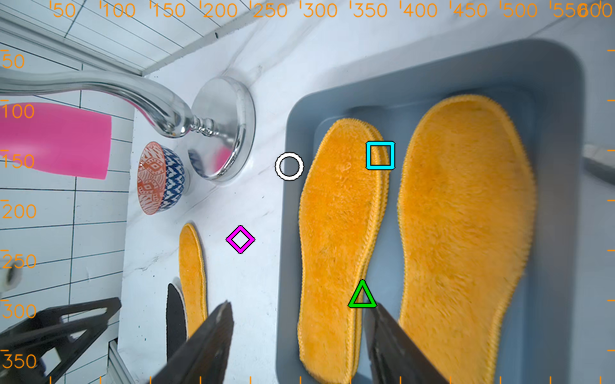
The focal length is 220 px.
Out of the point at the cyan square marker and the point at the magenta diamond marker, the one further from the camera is the point at the magenta diamond marker.
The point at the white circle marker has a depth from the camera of 22.0cm.
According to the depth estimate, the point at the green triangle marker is 19.7cm from the camera.
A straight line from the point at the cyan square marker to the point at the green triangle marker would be 11.8cm long.
